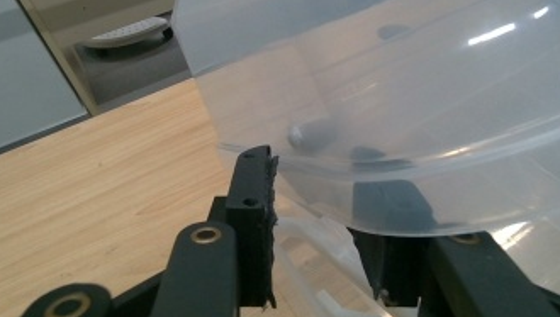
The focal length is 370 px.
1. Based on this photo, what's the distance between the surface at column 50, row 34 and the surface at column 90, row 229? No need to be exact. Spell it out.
forty-five inches
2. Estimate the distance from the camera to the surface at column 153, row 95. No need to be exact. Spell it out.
eighteen inches
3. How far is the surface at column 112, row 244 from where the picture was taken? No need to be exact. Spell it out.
twelve inches
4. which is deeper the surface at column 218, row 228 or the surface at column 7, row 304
the surface at column 7, row 304
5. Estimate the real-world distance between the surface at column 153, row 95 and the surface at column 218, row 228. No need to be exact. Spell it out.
seventeen inches
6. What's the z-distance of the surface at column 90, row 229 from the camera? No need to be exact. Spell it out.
thirteen inches
